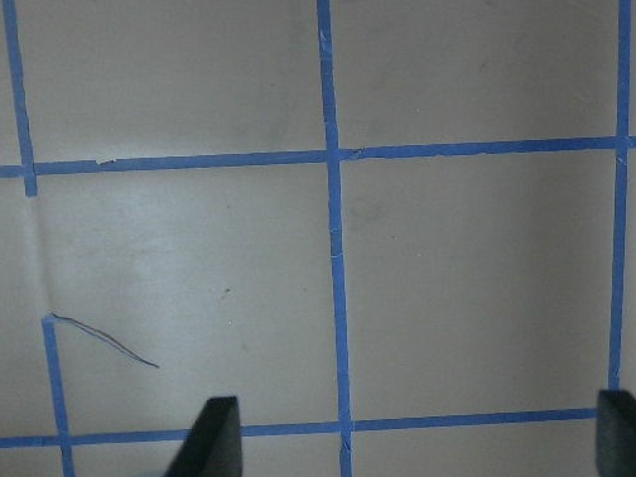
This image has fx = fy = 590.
Lining the jaws up with the blue tape at (17,87) requires a translation of twenty-nine centimetres to the left and eleven centimetres up.
The estimated depth of the blue tape at (17,87) from the camera is forty-six centimetres.
